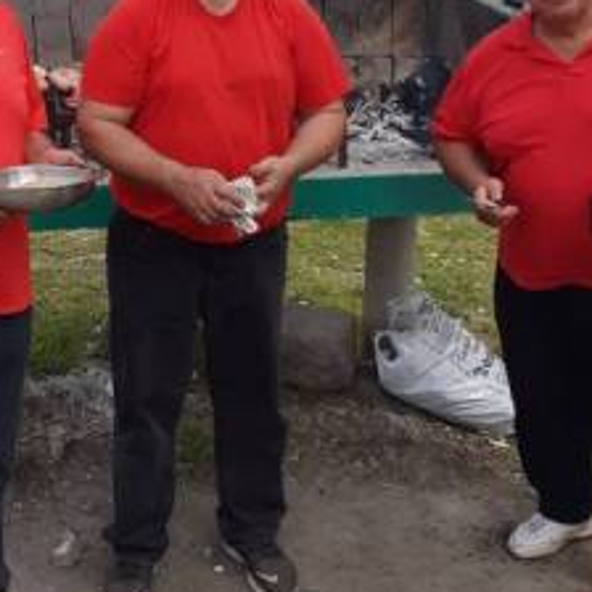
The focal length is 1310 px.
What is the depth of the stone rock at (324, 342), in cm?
424.2
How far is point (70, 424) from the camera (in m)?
3.930
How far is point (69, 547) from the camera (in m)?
3.453
